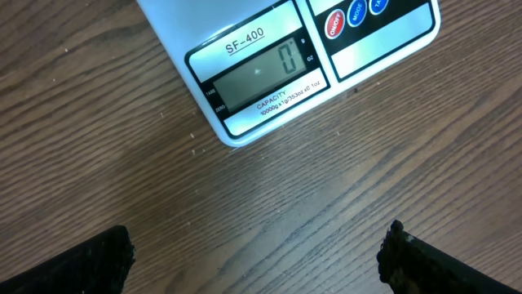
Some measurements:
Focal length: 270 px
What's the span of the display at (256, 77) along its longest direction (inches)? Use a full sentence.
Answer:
The maximum extent of the display at (256, 77) is roughly 2.0 inches.
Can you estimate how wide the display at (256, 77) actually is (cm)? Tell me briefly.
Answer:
Edge to edge, the display at (256, 77) spans 2.0 centimeters.
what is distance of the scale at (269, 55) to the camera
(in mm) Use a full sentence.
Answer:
The camera is separated from the scale at (269, 55) by 148 millimeters.
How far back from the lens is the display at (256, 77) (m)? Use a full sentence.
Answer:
The distance between the lens and the display at (256, 77) is 0.151 meters.
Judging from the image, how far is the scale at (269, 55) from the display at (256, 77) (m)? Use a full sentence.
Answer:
A straight line from the scale at (269, 55) to the display at (256, 77) would be 0.014 meters long.
